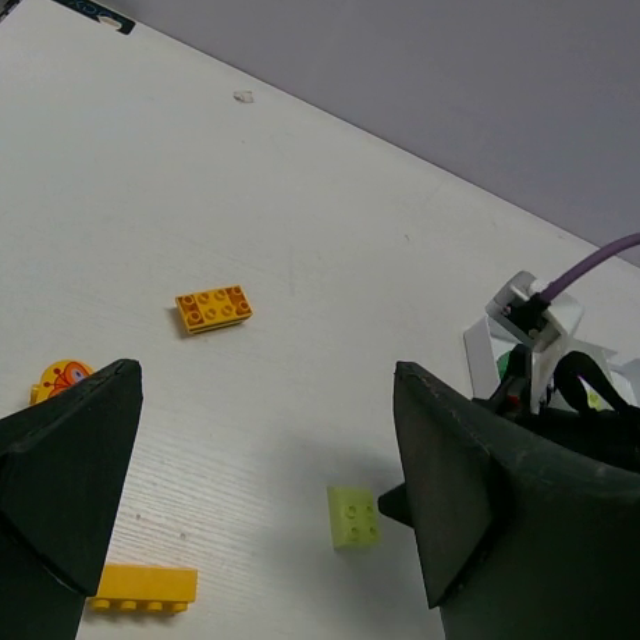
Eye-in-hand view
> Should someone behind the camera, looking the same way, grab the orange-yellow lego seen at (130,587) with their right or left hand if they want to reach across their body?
right
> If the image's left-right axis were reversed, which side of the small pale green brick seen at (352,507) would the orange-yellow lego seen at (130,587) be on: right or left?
right
